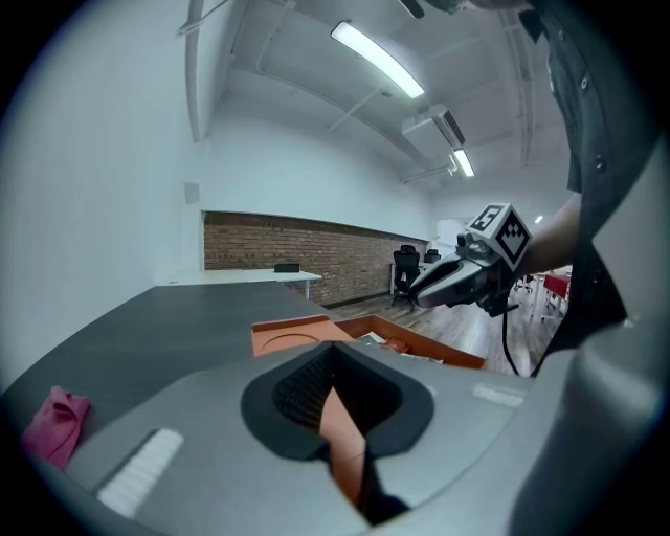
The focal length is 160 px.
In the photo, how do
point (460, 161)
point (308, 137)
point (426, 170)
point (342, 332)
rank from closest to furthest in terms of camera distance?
point (342, 332) → point (308, 137) → point (460, 161) → point (426, 170)

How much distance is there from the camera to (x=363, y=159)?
2441 mm

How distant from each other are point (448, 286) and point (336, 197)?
225.8cm

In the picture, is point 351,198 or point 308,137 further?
point 351,198

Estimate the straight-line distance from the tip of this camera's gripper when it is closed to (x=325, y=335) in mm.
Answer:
130

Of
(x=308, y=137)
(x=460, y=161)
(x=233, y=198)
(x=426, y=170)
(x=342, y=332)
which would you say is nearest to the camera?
(x=342, y=332)

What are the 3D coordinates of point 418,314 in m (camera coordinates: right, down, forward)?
(1.299, 0.741, 2.176)

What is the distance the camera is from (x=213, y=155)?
125.4cm

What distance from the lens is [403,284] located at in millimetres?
2456

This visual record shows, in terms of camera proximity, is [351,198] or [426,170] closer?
[351,198]

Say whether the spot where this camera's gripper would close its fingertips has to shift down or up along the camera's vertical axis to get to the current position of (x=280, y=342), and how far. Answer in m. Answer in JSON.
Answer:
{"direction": "down", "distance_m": 0.051}

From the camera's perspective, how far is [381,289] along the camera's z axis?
3131 millimetres

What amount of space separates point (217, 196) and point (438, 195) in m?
4.895

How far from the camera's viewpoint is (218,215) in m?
1.474

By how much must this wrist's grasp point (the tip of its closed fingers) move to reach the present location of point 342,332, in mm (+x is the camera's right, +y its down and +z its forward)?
(9, 52, 130)

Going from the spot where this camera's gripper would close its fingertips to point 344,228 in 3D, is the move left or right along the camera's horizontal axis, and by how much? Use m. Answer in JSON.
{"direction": "right", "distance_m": 0.191}

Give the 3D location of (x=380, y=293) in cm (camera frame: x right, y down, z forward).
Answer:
(97.8, 56.8, 311.7)

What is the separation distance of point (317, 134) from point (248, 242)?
71.51 inches

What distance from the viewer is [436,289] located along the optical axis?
195 mm

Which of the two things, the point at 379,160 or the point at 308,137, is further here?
the point at 379,160

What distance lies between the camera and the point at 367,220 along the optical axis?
101.95 inches

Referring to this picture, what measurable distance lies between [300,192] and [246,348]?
1961 millimetres

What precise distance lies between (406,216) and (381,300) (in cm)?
196.8

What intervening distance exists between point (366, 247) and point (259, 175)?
201.8 cm

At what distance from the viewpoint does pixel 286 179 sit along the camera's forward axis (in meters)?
1.763

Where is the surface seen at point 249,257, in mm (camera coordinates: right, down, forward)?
(-955, -101, 1715)

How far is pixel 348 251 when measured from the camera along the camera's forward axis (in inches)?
100.00
